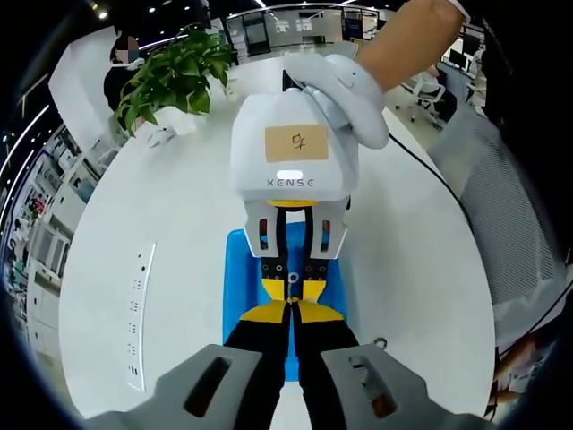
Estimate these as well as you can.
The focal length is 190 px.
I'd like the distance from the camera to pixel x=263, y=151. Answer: The depth is 2.9 inches.
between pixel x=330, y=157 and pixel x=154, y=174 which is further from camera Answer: Looks like pixel x=154, y=174.
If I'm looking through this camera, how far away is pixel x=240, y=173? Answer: Somewhere near 3.1 inches.
